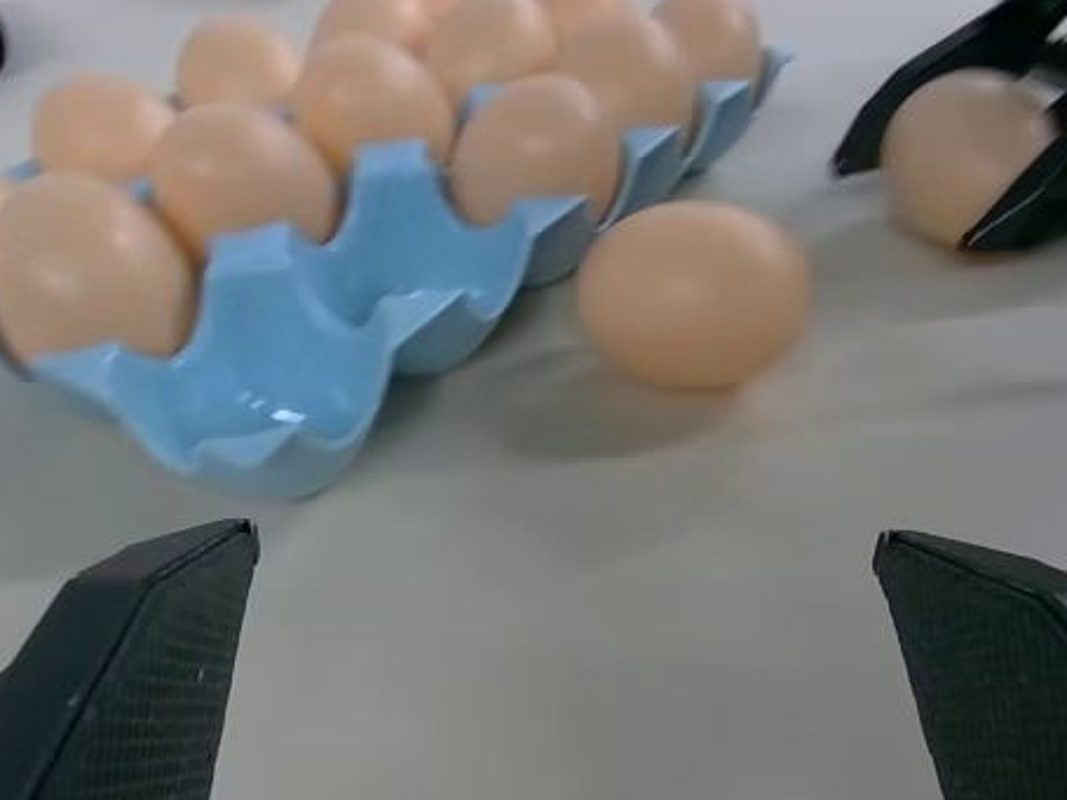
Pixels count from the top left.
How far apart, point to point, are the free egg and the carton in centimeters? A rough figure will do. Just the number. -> 8
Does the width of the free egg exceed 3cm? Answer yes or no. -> Yes
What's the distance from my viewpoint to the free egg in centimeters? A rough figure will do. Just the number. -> 19
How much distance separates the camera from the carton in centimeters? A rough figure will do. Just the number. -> 19
